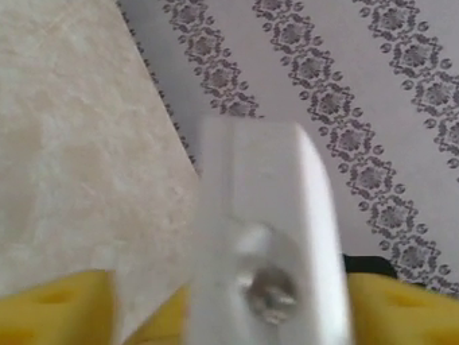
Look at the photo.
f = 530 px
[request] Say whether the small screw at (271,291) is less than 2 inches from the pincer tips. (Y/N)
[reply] Y.
